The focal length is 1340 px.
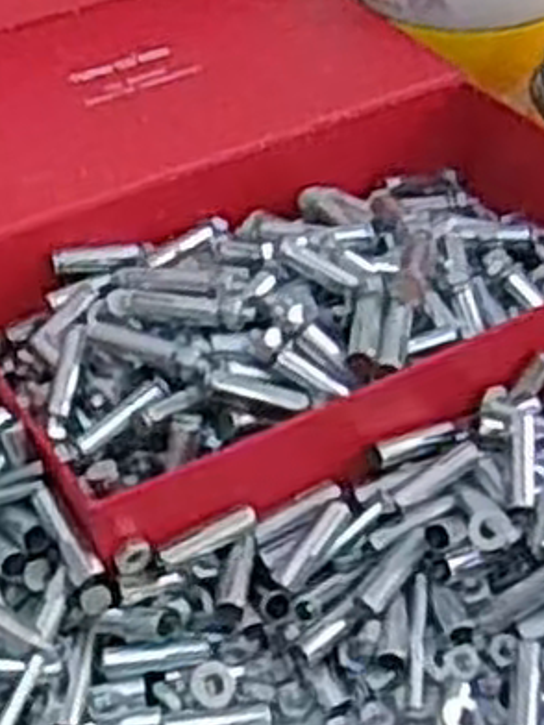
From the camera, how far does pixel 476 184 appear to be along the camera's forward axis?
2.375 ft

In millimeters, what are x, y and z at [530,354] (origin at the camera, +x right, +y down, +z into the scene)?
(109, -4, 562)

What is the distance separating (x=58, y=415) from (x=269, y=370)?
86 millimetres

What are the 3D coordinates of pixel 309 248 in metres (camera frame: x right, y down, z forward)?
(0.017, -0.050, 0.582)

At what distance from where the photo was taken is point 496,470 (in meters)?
0.530

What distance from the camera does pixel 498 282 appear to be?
1.957 ft

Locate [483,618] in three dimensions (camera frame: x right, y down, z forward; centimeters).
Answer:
(8.1, 9.7, 50.9)

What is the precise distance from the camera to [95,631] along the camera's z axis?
1.647 feet

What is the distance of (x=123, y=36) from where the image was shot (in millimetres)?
819

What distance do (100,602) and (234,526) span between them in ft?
0.185

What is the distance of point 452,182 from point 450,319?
172 mm

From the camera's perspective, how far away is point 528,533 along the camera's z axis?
20.21 inches

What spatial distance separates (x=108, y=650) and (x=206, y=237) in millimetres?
218

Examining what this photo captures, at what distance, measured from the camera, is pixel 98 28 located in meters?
0.814

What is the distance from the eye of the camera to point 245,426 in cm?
52.1

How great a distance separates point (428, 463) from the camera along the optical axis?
0.527 m
